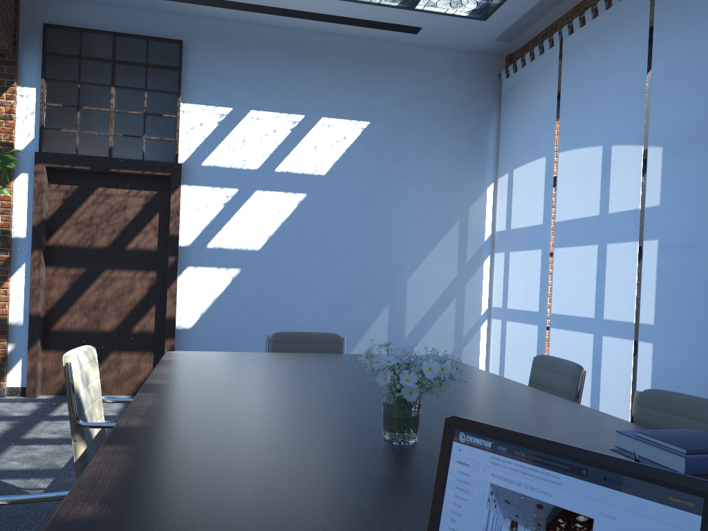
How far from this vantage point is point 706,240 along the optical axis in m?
4.01

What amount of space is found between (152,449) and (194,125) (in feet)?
17.6

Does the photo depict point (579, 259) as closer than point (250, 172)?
Yes

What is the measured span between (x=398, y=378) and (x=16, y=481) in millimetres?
3003

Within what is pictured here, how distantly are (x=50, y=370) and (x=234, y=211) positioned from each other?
8.12 feet

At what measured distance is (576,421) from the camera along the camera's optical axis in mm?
2245

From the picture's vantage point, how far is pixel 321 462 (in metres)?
1.61

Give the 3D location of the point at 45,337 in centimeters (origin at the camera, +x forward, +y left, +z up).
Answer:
(622, 313, -49)

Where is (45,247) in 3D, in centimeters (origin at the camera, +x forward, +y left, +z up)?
(620, 312, 43)

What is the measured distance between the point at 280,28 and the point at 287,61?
1.15 ft

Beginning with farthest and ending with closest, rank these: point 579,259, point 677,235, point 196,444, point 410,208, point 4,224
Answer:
point 410,208 → point 4,224 → point 579,259 → point 677,235 → point 196,444

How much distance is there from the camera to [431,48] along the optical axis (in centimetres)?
698

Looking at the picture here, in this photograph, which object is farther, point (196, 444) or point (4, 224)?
point (4, 224)

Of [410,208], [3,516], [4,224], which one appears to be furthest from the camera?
[410,208]

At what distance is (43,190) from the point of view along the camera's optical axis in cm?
605

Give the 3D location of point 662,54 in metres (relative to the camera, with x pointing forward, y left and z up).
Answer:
(4.49, -2.26, 1.73)

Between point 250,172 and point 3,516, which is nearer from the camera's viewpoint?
point 3,516

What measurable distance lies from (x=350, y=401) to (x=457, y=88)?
5.52 metres

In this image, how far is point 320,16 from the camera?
23.0ft

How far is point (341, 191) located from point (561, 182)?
233 cm

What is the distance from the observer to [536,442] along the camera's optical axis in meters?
0.81

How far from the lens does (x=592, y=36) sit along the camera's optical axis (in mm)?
5353

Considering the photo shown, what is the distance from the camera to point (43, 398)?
6.07 m
